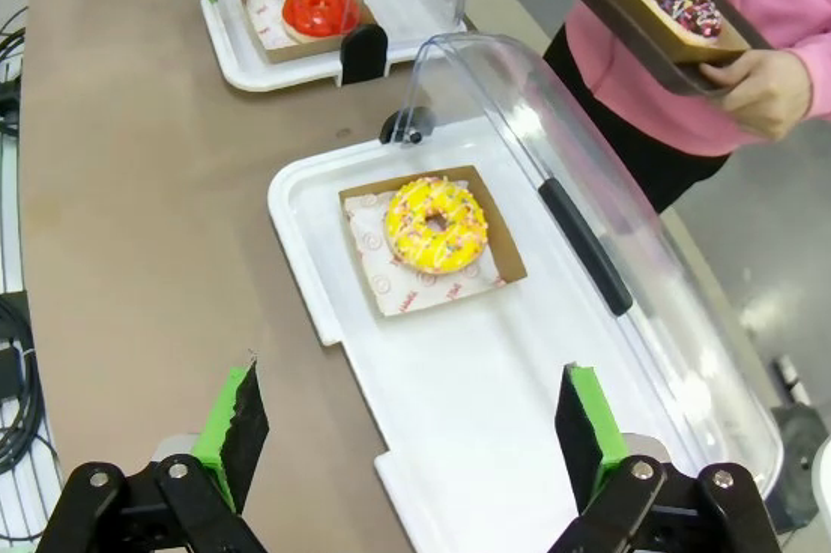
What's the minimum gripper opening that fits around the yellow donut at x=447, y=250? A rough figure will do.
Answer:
approx. 9 centimetres
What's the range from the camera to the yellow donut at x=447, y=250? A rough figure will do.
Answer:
approx. 48 centimetres
